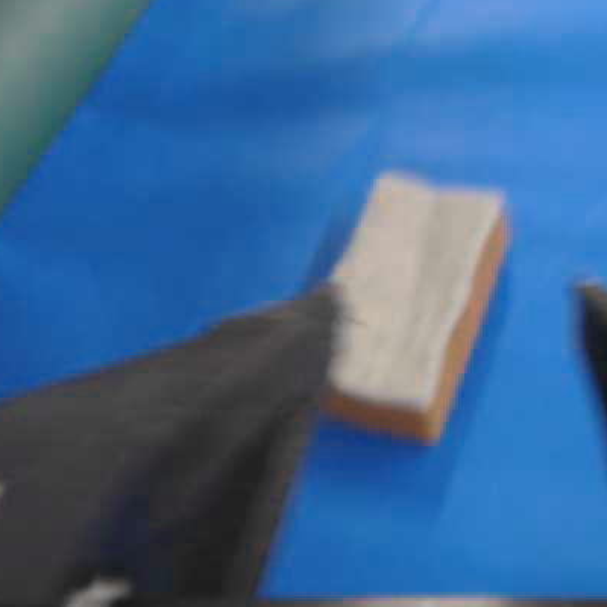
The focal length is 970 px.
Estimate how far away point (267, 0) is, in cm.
55.0
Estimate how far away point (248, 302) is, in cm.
40.4
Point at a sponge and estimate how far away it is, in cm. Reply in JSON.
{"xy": [418, 304], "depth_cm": 35.0}
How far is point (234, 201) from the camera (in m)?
0.445
